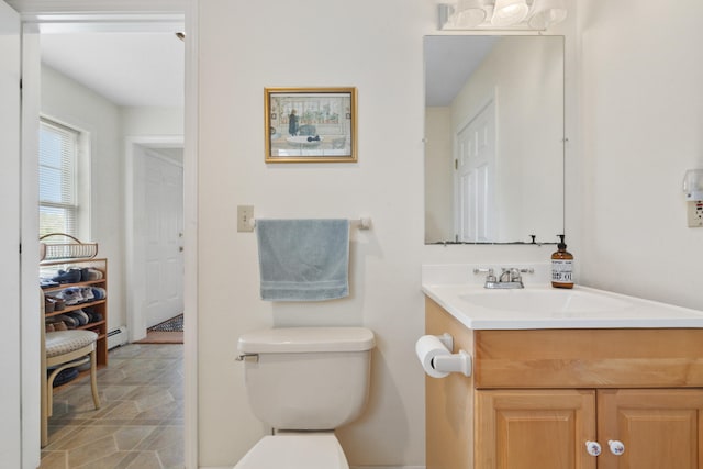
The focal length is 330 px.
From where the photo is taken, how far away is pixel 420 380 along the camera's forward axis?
1412 mm

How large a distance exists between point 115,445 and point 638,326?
7.39 ft

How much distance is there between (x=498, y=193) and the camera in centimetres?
142

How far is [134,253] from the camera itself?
3227 mm

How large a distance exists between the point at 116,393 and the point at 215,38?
230 cm

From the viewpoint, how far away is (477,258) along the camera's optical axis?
143 cm

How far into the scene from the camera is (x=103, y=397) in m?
2.15

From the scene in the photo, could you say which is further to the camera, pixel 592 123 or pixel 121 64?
pixel 121 64

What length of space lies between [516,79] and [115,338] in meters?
3.76

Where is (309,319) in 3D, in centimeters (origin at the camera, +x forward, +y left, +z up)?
(142, 18, -37)

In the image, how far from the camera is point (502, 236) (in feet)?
4.70

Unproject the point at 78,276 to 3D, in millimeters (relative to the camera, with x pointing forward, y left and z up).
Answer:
(2492, 2091, -320)

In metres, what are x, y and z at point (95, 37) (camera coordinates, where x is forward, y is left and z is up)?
(2.13, 1.68, 1.29)

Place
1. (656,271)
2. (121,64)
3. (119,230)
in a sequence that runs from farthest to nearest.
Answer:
(119,230) > (121,64) > (656,271)

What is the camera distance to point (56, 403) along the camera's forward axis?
2.08m

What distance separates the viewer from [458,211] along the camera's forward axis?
1431mm

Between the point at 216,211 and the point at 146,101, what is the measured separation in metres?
2.50

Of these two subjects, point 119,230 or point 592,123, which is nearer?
point 592,123

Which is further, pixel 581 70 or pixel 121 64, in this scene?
pixel 121 64

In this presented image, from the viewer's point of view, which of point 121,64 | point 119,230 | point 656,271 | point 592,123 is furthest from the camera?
point 119,230

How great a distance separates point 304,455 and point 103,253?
9.72ft

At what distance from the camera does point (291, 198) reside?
142 centimetres

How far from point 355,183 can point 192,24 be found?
97 cm
